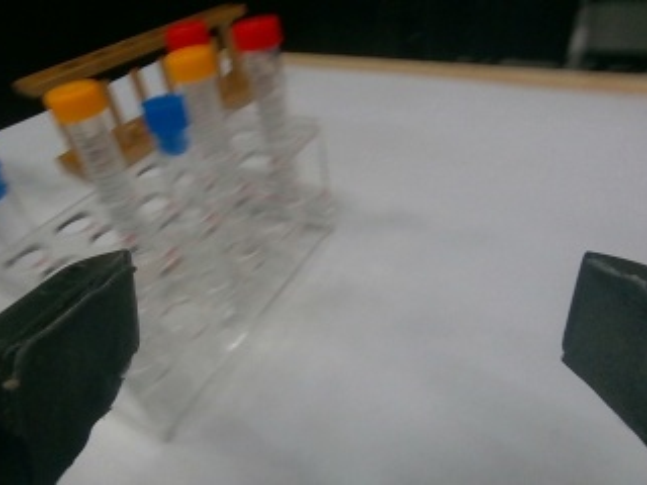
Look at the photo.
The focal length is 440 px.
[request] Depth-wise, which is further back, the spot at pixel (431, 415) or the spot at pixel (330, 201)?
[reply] The spot at pixel (330, 201)
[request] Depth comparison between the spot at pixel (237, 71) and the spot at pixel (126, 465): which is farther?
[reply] The spot at pixel (237, 71)
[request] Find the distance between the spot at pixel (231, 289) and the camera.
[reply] 8.1 in
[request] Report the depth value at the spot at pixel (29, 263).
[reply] 6.8 in
